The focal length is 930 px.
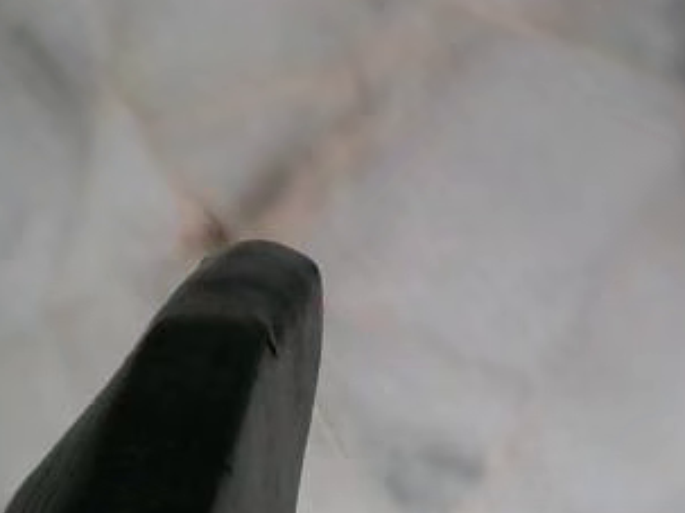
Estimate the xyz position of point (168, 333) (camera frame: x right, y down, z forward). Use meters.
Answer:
(-0.014, 0.006, 0.077)

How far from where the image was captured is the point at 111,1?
0.69m

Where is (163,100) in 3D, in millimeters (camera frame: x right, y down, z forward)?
(-126, -113, 679)

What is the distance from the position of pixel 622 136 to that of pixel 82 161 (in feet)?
1.31

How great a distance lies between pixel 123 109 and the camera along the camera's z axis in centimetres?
69.4

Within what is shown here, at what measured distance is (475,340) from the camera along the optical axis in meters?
0.63

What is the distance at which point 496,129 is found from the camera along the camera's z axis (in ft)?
1.98

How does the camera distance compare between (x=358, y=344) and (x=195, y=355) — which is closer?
(x=195, y=355)

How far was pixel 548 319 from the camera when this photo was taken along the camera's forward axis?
0.61 meters

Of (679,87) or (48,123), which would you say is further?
(48,123)

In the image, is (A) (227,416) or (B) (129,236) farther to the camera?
(B) (129,236)

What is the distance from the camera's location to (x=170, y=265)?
0.70 m

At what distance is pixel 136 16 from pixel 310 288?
0.62 meters

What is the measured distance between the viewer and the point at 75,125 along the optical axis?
71.6 cm

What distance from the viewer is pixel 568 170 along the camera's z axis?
59.2 cm

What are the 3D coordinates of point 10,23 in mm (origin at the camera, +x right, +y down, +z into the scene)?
(-254, -180, 740)

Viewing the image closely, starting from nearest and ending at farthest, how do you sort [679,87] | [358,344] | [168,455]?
[168,455], [679,87], [358,344]

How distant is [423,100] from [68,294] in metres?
0.33

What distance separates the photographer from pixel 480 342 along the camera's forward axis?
2.072 ft

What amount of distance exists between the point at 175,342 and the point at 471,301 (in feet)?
1.85

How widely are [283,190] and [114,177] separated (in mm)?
136

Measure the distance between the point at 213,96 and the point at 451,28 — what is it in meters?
0.18

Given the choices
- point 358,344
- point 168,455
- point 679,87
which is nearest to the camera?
point 168,455
